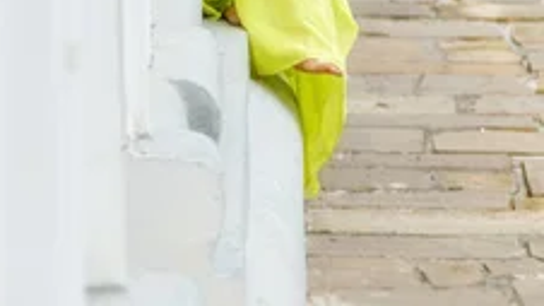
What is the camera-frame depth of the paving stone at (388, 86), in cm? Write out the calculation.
Opposite edges: (349, 88), (417, 90)
Real size across the view ≈ 14.4 cm
Apparent size = √((417 − 349)² + (90 − 88)²) = 68 px
Focal length ≈ 4400 px
Distance from the camera = focal length × real size / apparent size = 4400 × 14.4 / 68 = 931.8 cm
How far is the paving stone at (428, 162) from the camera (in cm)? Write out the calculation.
Opposite edges: (337, 162), (518, 163)
Real size across the view ≈ 33.6 cm
Apparent size = √((518 − 337)² + (163 − 162)²) = 181 px
Distance from the camera = focal length × real size / apparent size = 4400 × 33.6 / 181 = 816.8 cm
